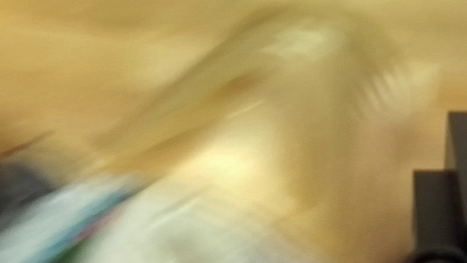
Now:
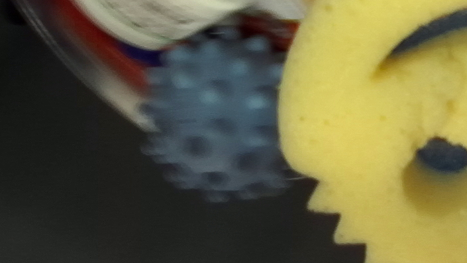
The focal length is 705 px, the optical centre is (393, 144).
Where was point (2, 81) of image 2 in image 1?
out of view
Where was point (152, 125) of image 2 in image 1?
out of view
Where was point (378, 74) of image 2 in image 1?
out of view
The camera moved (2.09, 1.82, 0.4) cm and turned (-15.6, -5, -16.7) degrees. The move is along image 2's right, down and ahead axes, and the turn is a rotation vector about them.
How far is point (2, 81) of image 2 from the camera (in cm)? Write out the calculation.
Match in image 1: out of view, so can't triangulate
Depth by eye ≈ 60.4 cm
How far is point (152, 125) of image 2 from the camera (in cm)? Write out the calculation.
Match in image 1: out of view, so can't triangulate
Depth by eye ≈ 29.9 cm
